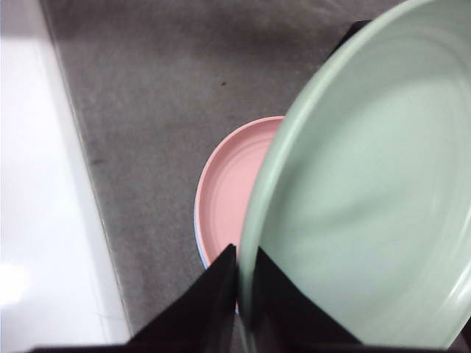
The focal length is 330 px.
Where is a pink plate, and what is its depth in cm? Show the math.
Pixel: (232, 165)
Edges: (202, 261), (250, 122)
Size in the image = sqrt((250 - 202)^2 + (261 - 122)^2) = 147 px
Physical size ≈ 13.2 cm
Distance from the camera = focal length * physical size / size in the image = 330 * 13.2 / 147 = 29.6 cm
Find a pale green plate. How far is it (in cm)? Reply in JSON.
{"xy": [360, 209], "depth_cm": 14.4}
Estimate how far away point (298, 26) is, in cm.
44.1
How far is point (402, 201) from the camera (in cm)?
15.6
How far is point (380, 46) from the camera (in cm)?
11.7
